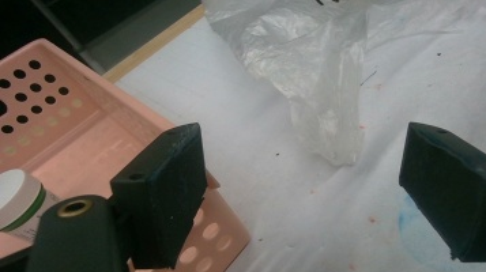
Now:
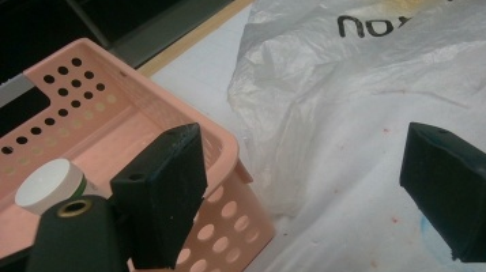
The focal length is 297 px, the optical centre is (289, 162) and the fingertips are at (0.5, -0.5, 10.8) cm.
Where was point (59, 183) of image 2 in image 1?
[12, 195]
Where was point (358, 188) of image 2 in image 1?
[335, 187]
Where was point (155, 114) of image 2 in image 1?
[125, 119]
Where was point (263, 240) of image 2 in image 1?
[236, 247]
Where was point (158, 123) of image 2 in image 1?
[127, 127]
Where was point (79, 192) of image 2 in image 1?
[37, 204]
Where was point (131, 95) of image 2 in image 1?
[98, 99]
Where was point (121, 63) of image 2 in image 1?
[83, 65]
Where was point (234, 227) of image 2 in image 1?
[203, 236]
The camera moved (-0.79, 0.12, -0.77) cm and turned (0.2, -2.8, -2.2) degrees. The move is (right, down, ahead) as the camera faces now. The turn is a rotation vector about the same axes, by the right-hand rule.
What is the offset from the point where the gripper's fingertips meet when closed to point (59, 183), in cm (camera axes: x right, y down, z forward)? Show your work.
Same point in image 1: (12, 195)
Lens distortion: small
Corrected for the turn = (12, 195) rotated by (-0.2, 2.8, 2.2) degrees = (37, 185)
Shift in x = 37 - 59 = -22 px
Pixels from centre = 37 - 289 = -252 px
Depth = (focal length * move right - pixels from centre * move ahead) / shift = (297 * (-0.79) - (-252) * (-0.77)) / (-22) = (-234.63 - 194.04) / (-22) = -428.67 / (-22) = 19.5 cm
Right of the camera ≈ -15.3 cm
Down from the camera ≈ 1.4 cm
Offset = (right, down, depth) - fingertips = (-15.3, 1.4, 19.5) - (0.5, -0.5, 10.8) = (-15.8, 1.9, 8.7) cm
Would closing now pinch that exact spot? no
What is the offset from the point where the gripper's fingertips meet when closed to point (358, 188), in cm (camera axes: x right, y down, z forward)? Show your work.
Same point in image 1: (335, 187)
Lens distortion: small
Corrected for the turn = (335, 187) rotated by (-0.2, 2.8, 2.2) degrees = (349, 190)
Shift in x = 349 - 358 = -9 px, too small to triangulate
Depth ≈ 19.3 cm
Right of the camera = (x - centre x) * depth / focal length = (358 - 289) * 19.3 / 297 = 4.5 cm
Down from the camera = (y - centre y) * depth / focal length = (188 - 162) * 19.3 / 297 = 1.7 cm
Offset = (right, down, depth) - fingertips = (4.5, 1.7, 19.3) - (0.5, -0.5, 10.8) = (4.0, 2.2, 8.5) cm
Would closing now pinch that exact spot? no
